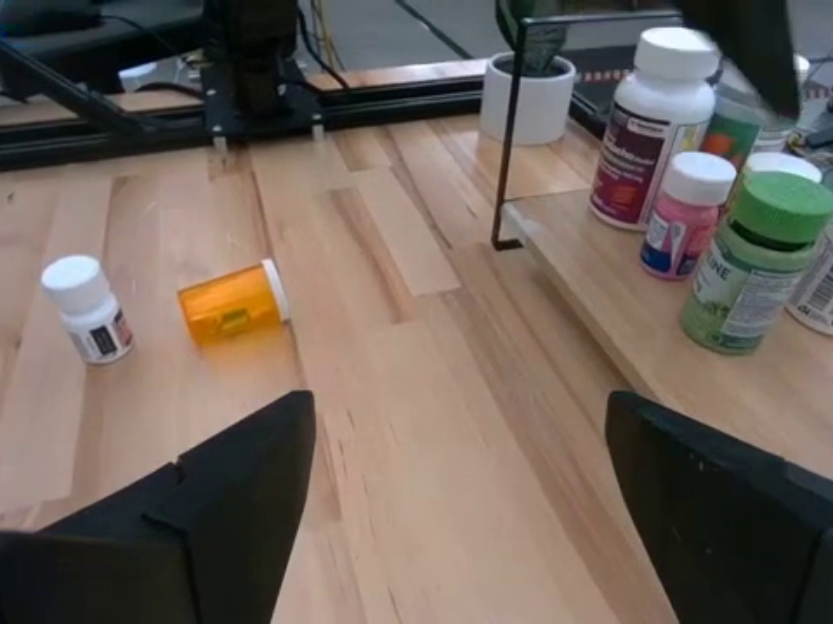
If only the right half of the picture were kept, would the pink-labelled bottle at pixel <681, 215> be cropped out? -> no
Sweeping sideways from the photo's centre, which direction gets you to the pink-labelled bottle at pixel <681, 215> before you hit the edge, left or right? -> right
